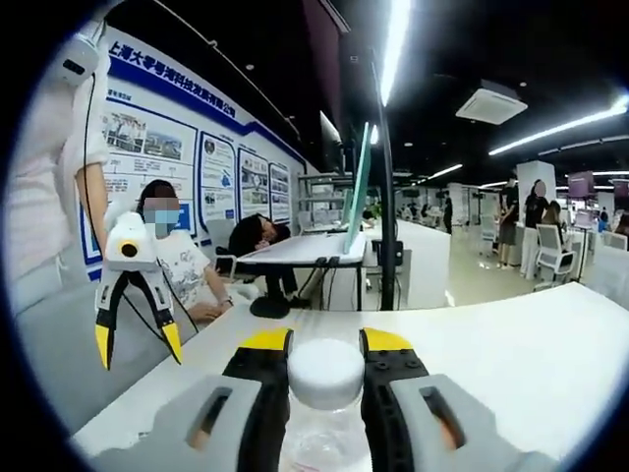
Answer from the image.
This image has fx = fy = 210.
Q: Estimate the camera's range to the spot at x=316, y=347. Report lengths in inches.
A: The distance between the lens and the spot at x=316, y=347 is 3.2 in.
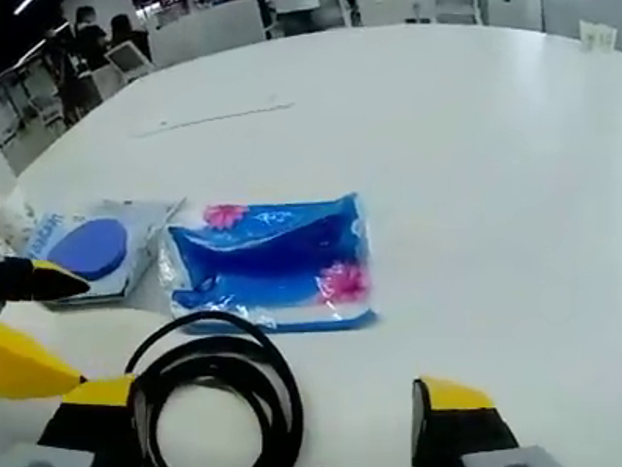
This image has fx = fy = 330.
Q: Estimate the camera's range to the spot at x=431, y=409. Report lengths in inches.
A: The distance between the lens and the spot at x=431, y=409 is 3.3 in.
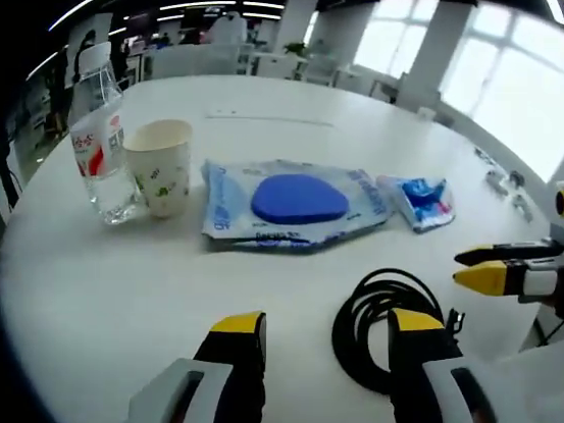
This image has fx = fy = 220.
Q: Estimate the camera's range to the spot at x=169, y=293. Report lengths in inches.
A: The distance between the lens and the spot at x=169, y=293 is 5.9 in.
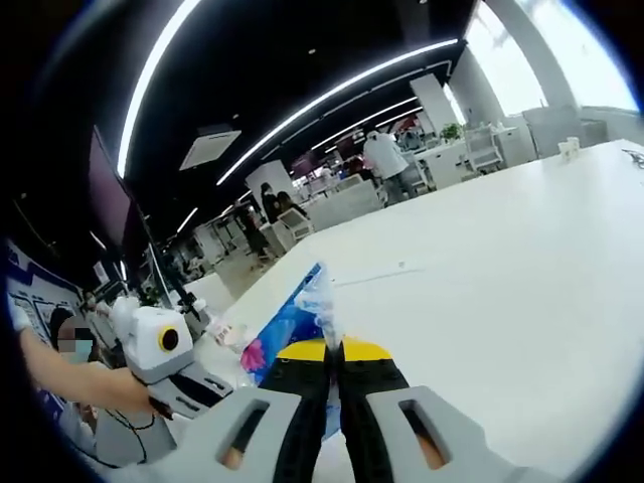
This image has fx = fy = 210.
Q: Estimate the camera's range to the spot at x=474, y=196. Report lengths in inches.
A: The distance between the lens and the spot at x=474, y=196 is 24.3 in.
